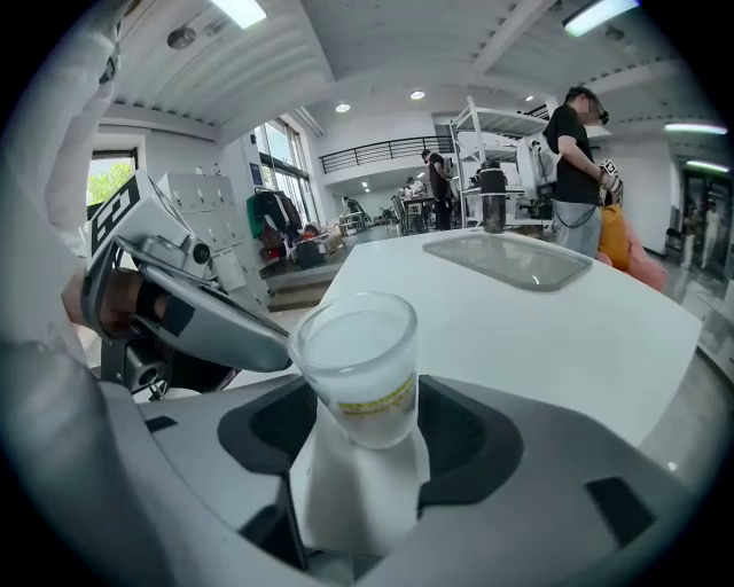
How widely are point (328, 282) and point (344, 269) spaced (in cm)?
191.6

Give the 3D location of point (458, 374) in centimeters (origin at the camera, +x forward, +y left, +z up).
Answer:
(12.2, -7.5, -6.8)

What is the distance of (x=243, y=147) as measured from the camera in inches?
90.76

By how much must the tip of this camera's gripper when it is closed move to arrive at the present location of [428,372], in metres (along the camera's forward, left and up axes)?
(0.025, -0.060, -0.015)

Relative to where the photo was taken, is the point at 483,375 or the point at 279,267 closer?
the point at 483,375

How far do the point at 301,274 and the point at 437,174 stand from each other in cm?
305.4

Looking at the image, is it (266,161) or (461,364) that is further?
(266,161)

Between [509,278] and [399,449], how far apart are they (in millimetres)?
271

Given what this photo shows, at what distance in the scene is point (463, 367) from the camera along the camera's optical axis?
126 millimetres

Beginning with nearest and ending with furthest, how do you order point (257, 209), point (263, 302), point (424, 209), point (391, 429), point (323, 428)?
point (391, 429) → point (323, 428) → point (263, 302) → point (257, 209) → point (424, 209)

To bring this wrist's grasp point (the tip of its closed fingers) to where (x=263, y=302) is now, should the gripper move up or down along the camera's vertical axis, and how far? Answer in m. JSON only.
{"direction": "down", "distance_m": 0.111}

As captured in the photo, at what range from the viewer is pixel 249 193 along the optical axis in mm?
2563

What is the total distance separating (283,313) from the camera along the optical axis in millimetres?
2106

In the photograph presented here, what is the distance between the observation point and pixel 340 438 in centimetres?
9.5

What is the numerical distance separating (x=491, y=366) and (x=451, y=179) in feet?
12.441

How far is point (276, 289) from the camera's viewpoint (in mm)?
2474

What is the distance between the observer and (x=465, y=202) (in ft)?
6.341

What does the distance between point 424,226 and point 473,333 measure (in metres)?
4.176

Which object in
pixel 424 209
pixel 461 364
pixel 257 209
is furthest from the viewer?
pixel 424 209

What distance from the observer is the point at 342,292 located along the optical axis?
0.319 meters

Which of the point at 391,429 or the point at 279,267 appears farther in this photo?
the point at 279,267

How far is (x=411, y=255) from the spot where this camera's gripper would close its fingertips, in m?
0.399

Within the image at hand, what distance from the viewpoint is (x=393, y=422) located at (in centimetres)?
7.4

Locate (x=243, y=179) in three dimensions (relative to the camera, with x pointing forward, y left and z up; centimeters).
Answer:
(241.0, 217.1, 199.0)

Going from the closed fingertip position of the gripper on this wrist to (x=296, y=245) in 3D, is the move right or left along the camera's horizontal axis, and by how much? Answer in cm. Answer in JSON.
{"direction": "left", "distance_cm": 106.3}

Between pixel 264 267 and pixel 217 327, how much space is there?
332.6cm

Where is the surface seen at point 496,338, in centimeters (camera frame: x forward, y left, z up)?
(14.1, -12.7, -4.7)
